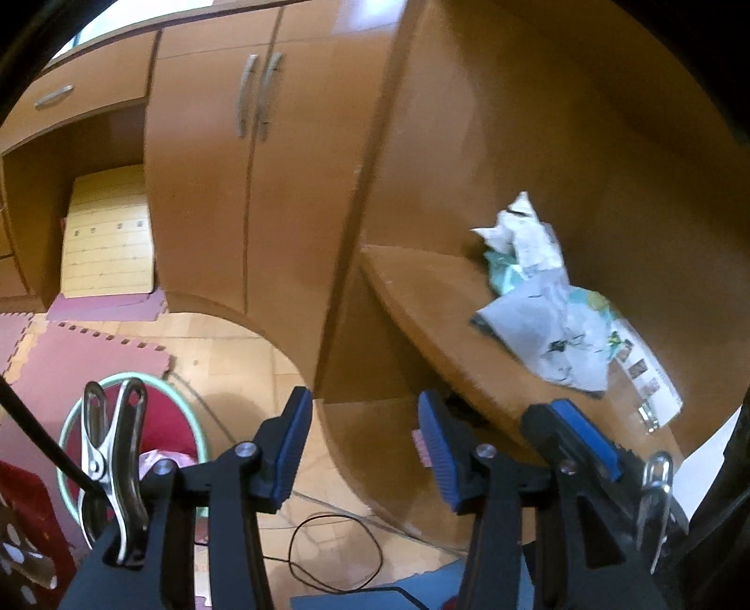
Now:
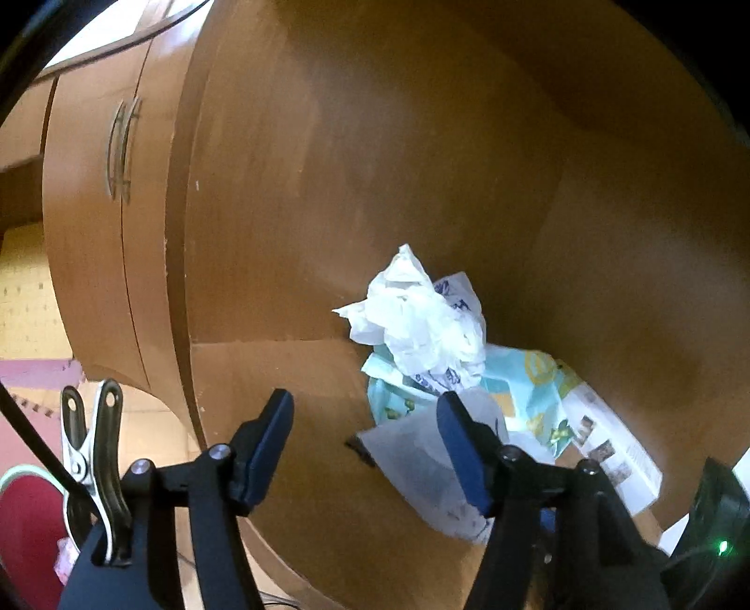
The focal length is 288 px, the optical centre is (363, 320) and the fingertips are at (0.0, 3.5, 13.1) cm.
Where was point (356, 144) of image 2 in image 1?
[494, 127]
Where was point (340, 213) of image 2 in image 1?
[479, 170]
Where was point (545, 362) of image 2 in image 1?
[600, 300]
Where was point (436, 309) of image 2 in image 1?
[540, 232]
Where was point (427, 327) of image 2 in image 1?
[536, 239]
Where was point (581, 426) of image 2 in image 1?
[623, 346]
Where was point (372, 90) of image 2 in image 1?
[507, 96]
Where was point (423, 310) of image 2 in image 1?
[533, 229]
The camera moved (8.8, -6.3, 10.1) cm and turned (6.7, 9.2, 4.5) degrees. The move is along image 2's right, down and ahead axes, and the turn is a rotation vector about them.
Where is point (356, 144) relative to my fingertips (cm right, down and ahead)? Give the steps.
In image 1: (494, 127)
Lens distortion: too large to triangulate
Estimated depth: about 17.1 cm
Right of the camera: about -0.5 cm
Down from the camera: about -12.0 cm
Offset = (right, down, depth) - fingertips = (-0.5, -12.0, 17.1) - (0.0, 3.5, 13.1) = (-0.5, -15.5, 4.0) cm
If I closed now, would that point be between the fingertips? no
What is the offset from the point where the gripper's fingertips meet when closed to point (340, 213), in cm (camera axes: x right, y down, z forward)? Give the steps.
In image 1: (479, 170)
Lens distortion: too large to triangulate
Estimated depth: about 19.9 cm
Right of the camera: about -1.7 cm
Down from the camera: about -7.8 cm
Offset = (right, down, depth) - fingertips = (-1.7, -7.8, 19.9) - (0.0, 3.5, 13.1) = (-1.7, -11.3, 6.8) cm
If I closed now, would that point be between the fingertips? no
